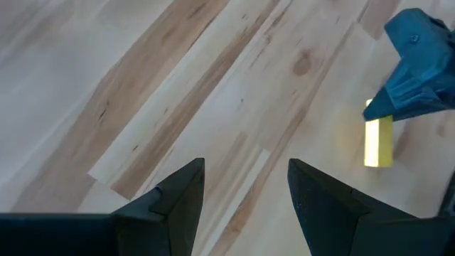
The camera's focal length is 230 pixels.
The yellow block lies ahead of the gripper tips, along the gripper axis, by 5.0 in.
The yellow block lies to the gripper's right.
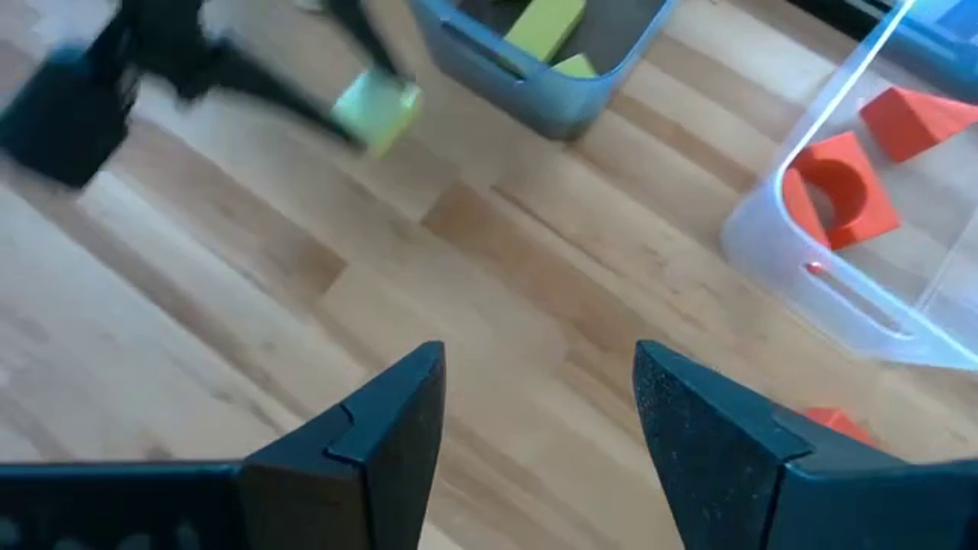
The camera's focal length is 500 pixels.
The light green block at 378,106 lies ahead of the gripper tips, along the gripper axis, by 5.5 in.
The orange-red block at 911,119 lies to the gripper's right.
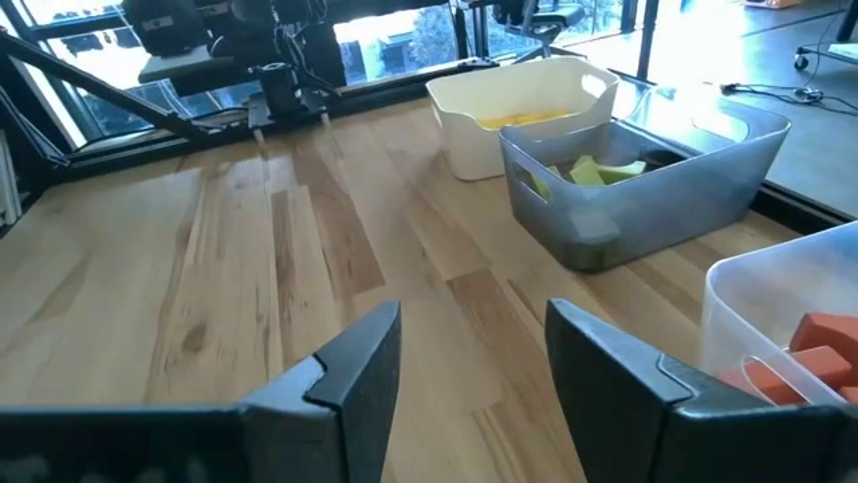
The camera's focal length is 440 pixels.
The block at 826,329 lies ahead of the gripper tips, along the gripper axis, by 4.1 in.
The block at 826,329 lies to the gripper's right.
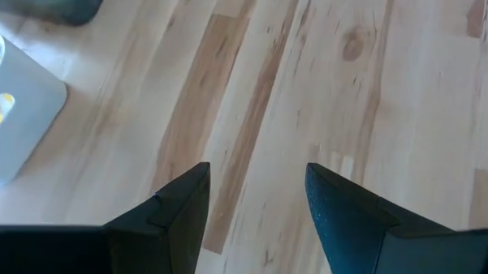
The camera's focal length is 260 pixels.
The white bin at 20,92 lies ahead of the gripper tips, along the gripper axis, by 5.0 in.
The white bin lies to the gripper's left.
